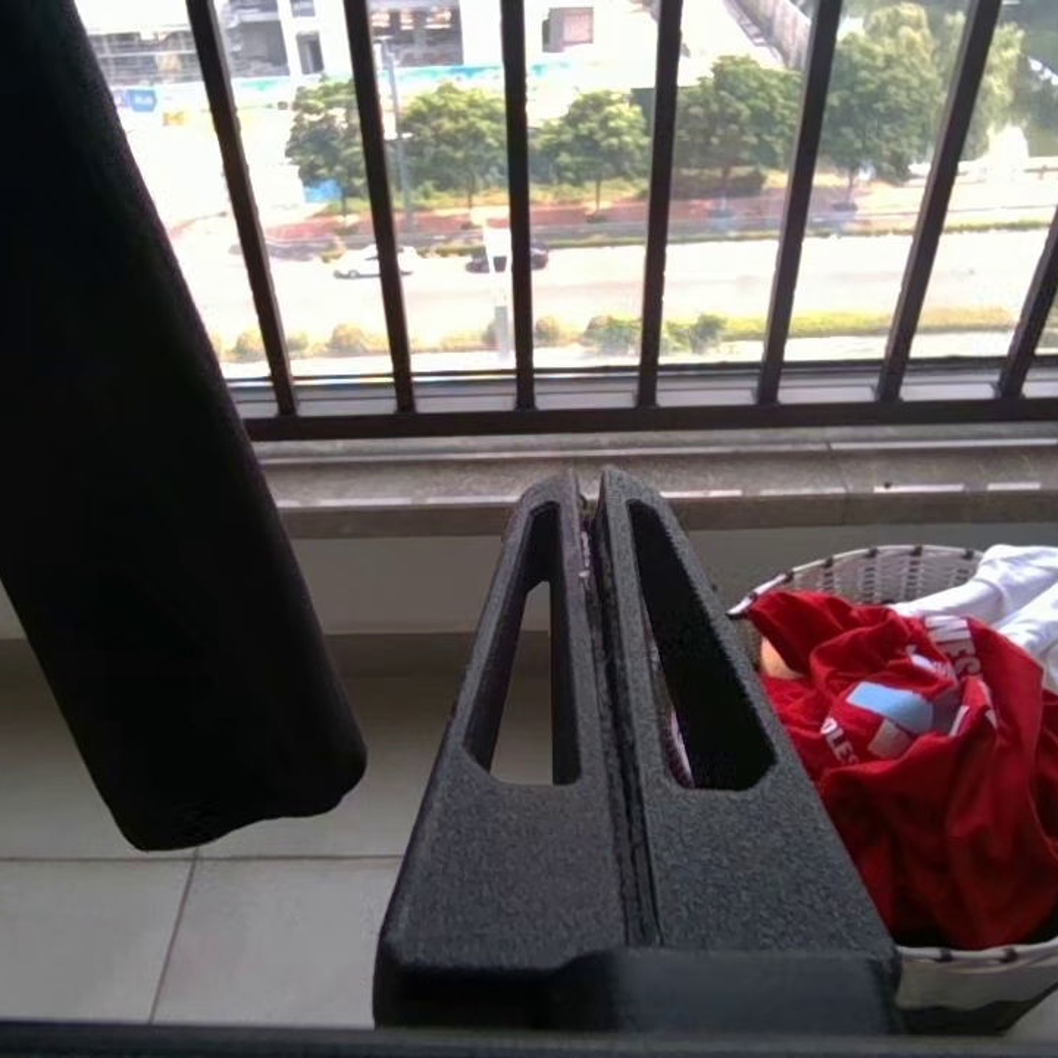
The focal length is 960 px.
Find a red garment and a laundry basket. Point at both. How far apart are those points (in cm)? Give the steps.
Red garment: pixel (980, 820), depth: about 55.2 cm
Laundry basket: pixel (967, 989), depth: about 59.4 cm
Gap in the image plane: about 12.0 cm
Depth gap = 59.4 - 55.2 = 4.2 cm
Distance = sqrt(gap in the image plane^2 + depth gap^2) = sqrt(12.0^2 + 4.2^2) = 12.7 cm
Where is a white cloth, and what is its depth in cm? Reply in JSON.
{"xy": [1046, 592], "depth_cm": 73.6}
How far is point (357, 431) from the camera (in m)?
1.017
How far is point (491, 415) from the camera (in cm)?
99.6
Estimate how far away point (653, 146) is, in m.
0.830
